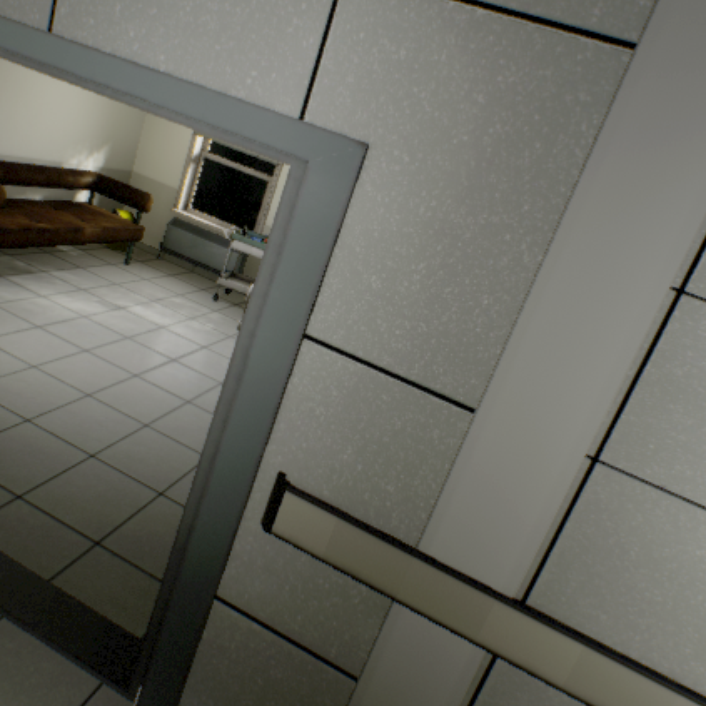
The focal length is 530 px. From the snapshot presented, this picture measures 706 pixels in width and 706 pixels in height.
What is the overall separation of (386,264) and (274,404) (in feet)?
1.82

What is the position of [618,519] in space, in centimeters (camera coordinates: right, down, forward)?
(71, 44, 148)

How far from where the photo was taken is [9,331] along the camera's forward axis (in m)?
4.27

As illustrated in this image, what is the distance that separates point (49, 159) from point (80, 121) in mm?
604

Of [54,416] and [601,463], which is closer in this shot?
[601,463]

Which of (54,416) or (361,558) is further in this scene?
(54,416)

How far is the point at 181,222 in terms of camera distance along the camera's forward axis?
717cm

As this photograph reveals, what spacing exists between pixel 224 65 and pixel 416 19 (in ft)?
1.88

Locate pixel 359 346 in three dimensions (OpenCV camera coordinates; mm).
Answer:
(20, -28, 1579)

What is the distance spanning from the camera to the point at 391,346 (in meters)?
1.55

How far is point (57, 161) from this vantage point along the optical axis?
6051mm

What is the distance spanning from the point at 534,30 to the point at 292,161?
0.71m

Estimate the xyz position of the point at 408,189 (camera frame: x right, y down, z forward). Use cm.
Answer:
(15, -46, 143)

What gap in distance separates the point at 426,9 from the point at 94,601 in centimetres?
264

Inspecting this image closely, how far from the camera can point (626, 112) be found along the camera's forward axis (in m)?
1.21

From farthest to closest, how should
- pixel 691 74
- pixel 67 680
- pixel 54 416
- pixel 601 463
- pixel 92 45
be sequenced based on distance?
pixel 54 416 > pixel 67 680 > pixel 92 45 > pixel 601 463 > pixel 691 74

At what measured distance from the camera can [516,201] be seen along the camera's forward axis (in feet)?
4.45

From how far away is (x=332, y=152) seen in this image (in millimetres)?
1428

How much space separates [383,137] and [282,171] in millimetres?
5609

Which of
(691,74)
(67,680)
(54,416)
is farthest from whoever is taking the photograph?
(54,416)

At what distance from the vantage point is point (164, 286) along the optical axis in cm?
644

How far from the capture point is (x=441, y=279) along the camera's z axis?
146 centimetres

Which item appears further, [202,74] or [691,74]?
[202,74]
